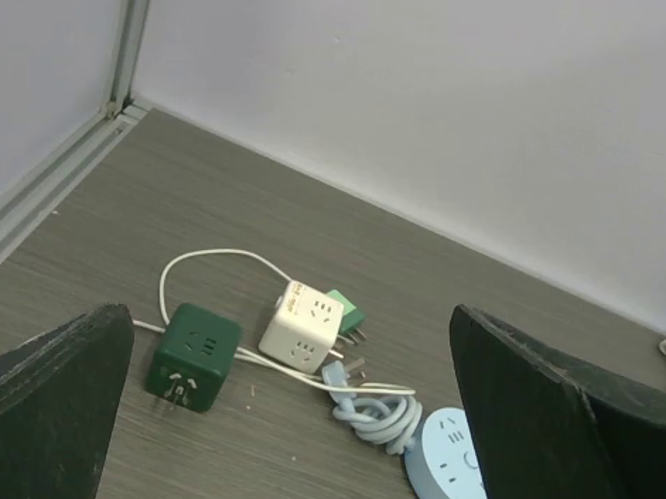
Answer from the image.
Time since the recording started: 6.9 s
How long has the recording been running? It has been running for 6.9 seconds.
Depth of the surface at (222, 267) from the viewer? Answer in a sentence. Judging by eye, the surface at (222, 267) is 56.7 cm from the camera.
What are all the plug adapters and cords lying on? A grey-brown wood-grain surface
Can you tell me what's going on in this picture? Several plug adapters and power cords lie on a wood-grain surface beside pale walls, with two dark gripper fingers reaching in from the edges.
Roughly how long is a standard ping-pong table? About 2.74 metres (9 feet)
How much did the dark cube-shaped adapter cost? I can't tell its price from the photo.
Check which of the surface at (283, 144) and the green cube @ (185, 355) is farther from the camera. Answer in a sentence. Of the surface at (283, 144) and the green cube @ (185, 355), the one with the larger depth is the surface at (283, 144).
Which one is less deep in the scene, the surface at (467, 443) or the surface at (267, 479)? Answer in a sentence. Looking at the surface at (467, 443) and the surface at (267, 479), the camera sits closer to the surface at (267, 479).
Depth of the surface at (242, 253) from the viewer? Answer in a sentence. In camera coordinates, the surface at (242, 253) has a depth of 59.3 cm.
